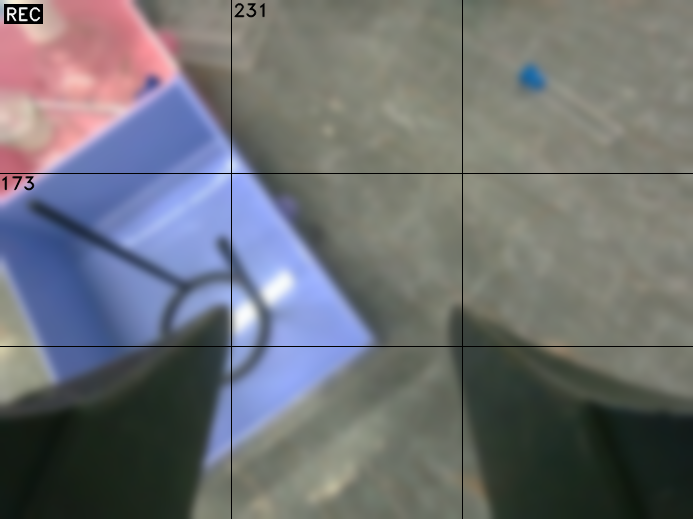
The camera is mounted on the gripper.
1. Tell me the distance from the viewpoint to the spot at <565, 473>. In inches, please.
2.9 inches or so.
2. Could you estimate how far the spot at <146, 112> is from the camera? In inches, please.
Its depth is about 11.6 inches.
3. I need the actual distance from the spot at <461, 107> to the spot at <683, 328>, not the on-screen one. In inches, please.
Roughly 8.4 inches.
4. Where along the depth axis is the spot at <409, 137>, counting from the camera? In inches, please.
Estimated at 12.9 inches.
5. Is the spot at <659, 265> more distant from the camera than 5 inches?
Yes
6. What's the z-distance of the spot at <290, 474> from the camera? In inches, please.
11.0 inches from the camera.
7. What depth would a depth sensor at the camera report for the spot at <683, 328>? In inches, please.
Approximately 10.4 inches.
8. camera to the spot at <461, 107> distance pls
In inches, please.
It's about 12.9 inches away.
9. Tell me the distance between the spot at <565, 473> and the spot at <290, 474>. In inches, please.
9.5 inches or so.
